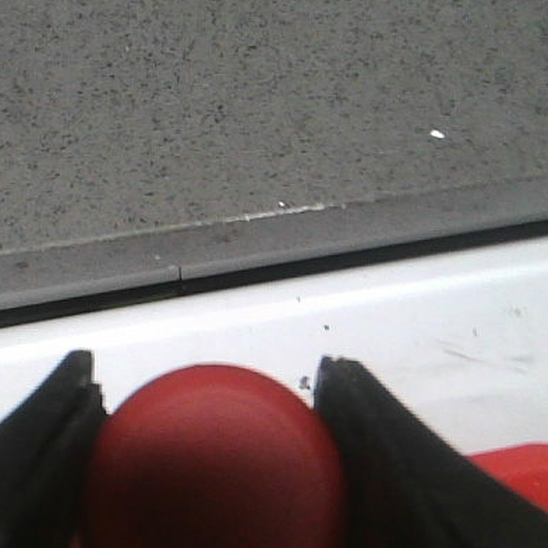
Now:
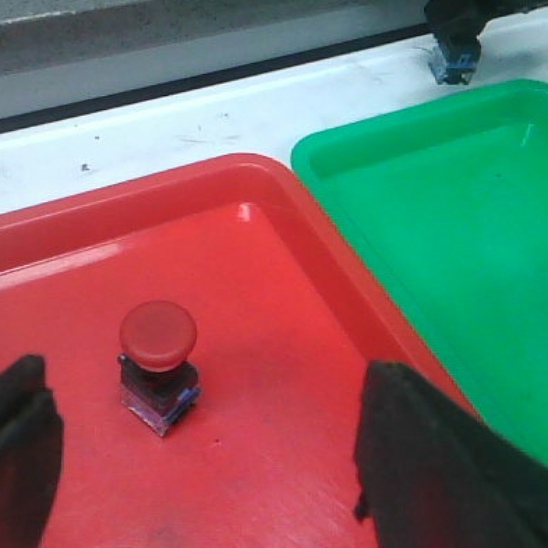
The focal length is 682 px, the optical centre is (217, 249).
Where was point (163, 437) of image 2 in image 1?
out of view
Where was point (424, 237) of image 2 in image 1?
out of view
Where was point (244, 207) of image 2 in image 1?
hidden
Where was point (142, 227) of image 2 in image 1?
hidden
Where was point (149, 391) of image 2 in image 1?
out of view
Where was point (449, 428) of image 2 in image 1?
on the gripper
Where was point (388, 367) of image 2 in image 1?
on the gripper
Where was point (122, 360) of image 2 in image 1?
out of view
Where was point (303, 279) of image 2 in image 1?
out of view
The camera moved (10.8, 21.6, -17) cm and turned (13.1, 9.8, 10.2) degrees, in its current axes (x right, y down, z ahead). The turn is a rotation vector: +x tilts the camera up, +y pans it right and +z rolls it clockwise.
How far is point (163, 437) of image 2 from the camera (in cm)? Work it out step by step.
Same point in image 1: out of view, so can't triangulate
Depth: about 37.9 cm
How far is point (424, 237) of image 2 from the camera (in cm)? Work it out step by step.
Same point in image 1: out of view, so can't triangulate
Depth: about 49.2 cm
